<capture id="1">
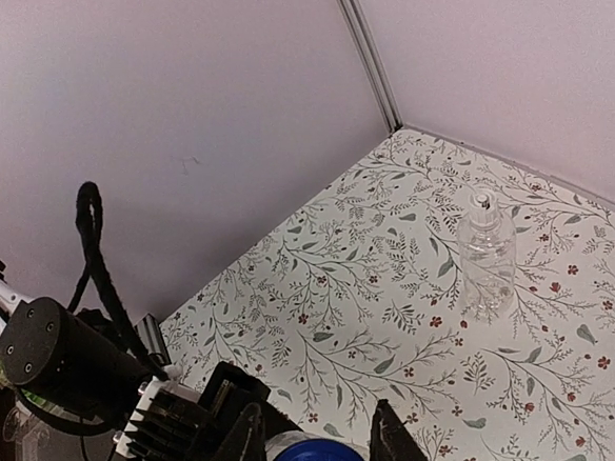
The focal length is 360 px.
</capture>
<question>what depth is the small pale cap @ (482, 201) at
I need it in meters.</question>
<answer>Its depth is about 0.327 meters.</answer>
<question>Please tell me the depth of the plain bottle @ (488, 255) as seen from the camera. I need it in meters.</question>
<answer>I'd estimate 0.357 meters.</answer>
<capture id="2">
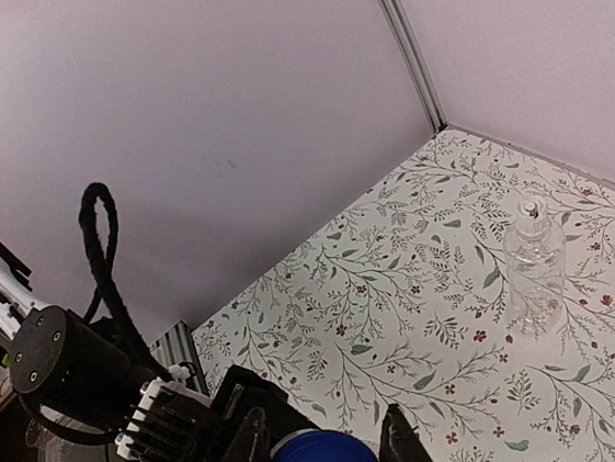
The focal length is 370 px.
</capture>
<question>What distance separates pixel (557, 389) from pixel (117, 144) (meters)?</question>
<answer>It comes to 0.724 meters.</answer>
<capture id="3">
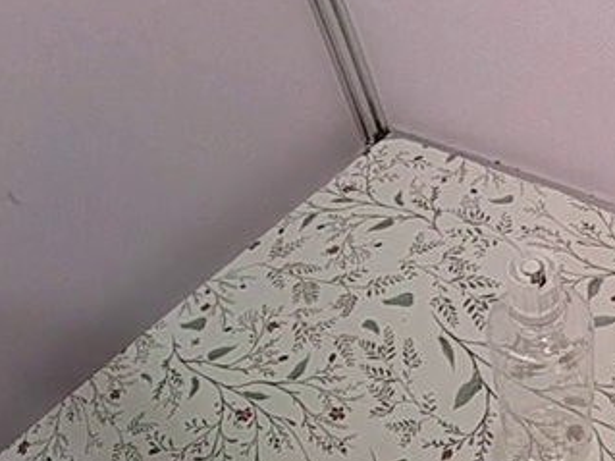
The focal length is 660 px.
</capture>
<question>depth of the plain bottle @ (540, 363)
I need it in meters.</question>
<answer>It's roughly 0.451 meters from the lens.</answer>
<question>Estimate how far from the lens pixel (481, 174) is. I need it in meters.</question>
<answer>The camera is 0.735 meters from pixel (481, 174).</answer>
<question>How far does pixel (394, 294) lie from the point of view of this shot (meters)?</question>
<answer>0.638 meters or so.</answer>
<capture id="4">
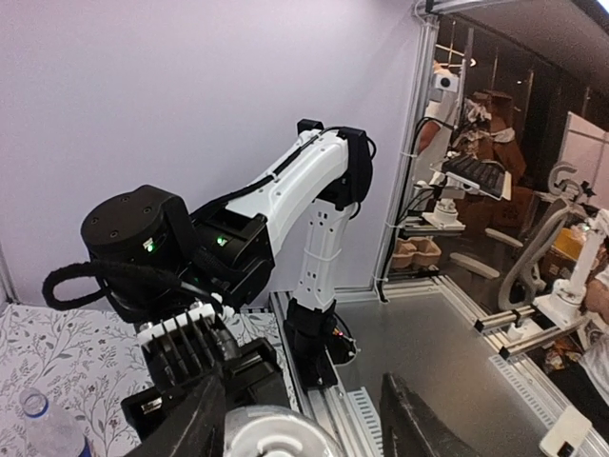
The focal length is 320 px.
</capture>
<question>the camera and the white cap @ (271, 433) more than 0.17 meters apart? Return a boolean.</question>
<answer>False</answer>
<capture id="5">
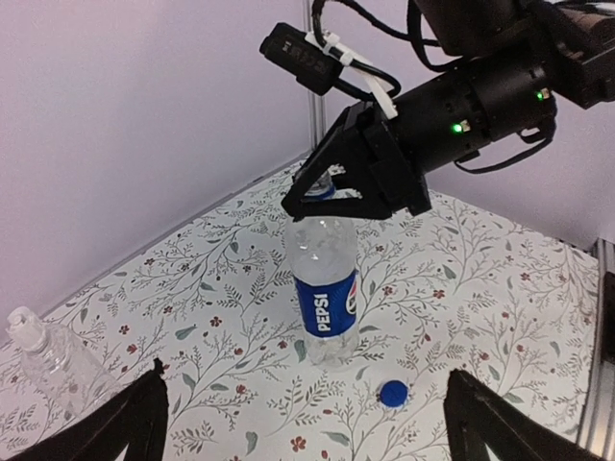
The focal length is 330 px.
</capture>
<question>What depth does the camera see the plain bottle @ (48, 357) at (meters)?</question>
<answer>The camera is 0.212 meters from the plain bottle @ (48, 357).</answer>
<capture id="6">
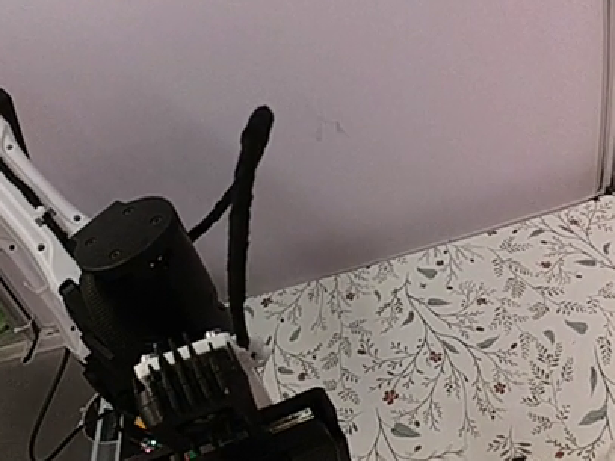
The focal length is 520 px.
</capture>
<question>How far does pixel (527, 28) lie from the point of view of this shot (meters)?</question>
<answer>Pixel (527, 28) sits about 0.634 meters away.</answer>
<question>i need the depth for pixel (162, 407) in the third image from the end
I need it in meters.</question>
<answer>Around 0.149 meters.</answer>
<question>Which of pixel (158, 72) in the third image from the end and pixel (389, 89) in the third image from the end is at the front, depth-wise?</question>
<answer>Pixel (158, 72) in the third image from the end, it seems.</answer>
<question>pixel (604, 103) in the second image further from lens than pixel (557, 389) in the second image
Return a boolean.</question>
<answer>True</answer>
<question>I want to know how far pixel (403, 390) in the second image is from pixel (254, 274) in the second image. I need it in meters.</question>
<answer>About 0.438 meters.</answer>
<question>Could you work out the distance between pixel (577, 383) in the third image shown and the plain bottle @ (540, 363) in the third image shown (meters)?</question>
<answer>Around 0.052 meters, point to point.</answer>
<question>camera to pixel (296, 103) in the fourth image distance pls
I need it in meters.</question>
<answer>Approximately 0.639 meters.</answer>
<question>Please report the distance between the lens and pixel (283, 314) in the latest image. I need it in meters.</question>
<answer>About 0.717 meters.</answer>
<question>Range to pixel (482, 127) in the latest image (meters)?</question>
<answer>About 0.717 meters from the camera.</answer>
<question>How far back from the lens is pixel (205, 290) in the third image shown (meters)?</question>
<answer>Its depth is about 0.742 meters.</answer>
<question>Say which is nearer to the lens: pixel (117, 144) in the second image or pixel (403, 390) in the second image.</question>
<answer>Pretty sure it's pixel (403, 390) in the second image.</answer>
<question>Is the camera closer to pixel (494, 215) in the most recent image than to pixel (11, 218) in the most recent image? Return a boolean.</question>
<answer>False</answer>
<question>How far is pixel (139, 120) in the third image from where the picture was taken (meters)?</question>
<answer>It's roughly 0.706 meters from the lens.</answer>
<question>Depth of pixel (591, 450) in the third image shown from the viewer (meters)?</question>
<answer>0.444 meters.</answer>
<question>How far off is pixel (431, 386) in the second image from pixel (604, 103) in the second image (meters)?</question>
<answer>I'd say 0.467 meters.</answer>
